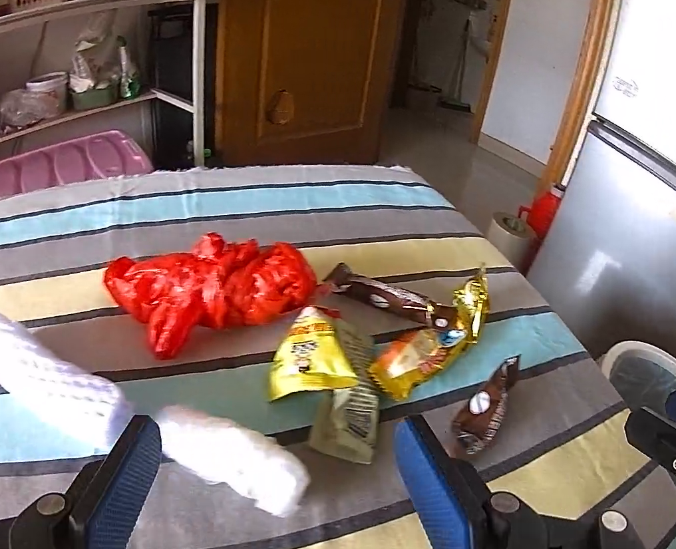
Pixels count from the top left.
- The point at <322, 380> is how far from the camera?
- 19.1 centimeters
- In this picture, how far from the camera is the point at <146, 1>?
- 79.1 centimeters
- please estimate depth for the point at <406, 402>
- 21.5 centimeters
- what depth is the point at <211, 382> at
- 20.4 centimeters
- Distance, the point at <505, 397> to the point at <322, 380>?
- 10.4 centimeters
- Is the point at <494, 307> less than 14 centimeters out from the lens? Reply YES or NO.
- NO
